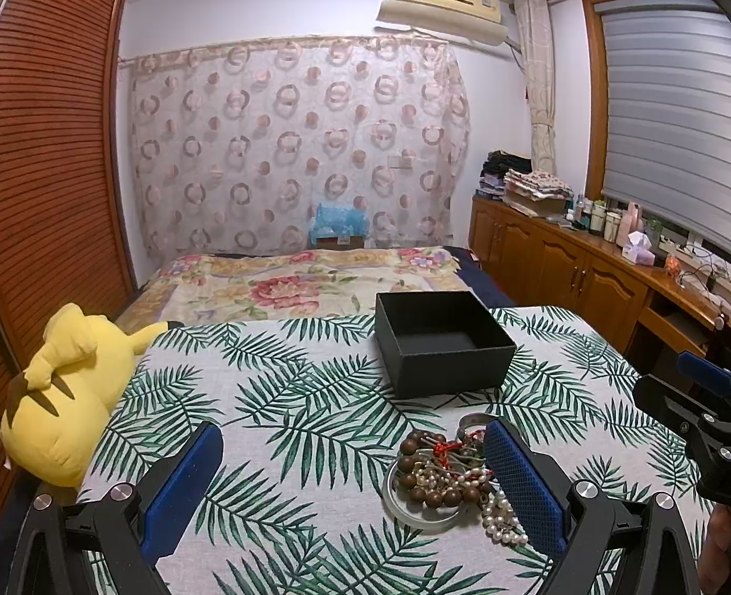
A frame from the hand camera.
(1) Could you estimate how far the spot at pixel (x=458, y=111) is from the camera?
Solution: 1.92 m
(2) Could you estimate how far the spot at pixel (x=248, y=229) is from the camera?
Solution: 2.05 m
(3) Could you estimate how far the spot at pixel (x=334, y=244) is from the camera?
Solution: 2.00 m
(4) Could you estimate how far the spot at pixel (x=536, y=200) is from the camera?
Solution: 1.56 m
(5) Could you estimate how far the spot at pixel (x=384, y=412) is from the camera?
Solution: 0.30 m
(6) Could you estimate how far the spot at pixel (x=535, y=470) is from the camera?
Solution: 0.07 m
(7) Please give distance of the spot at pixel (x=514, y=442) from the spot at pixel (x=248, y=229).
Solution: 2.18 m
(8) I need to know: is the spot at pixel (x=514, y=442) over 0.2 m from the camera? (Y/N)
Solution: N
